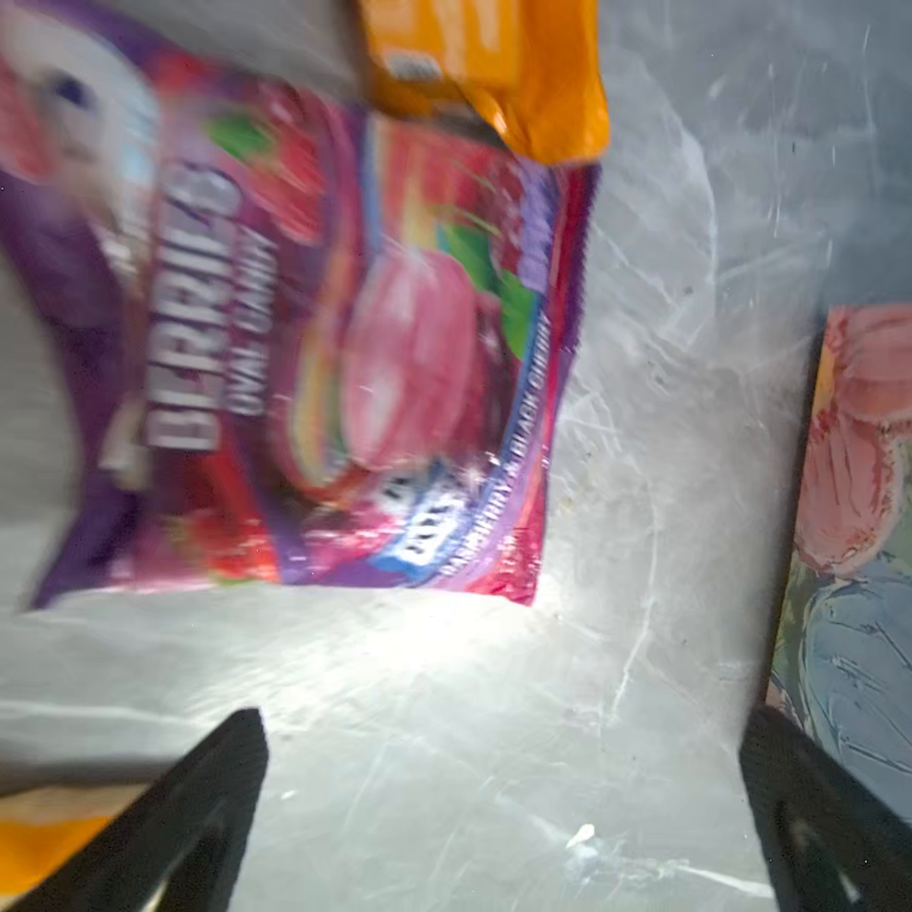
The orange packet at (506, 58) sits 155 mm from the gripper's fingertips.
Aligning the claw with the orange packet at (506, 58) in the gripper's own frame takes 2 mm to the right and 113 mm up.
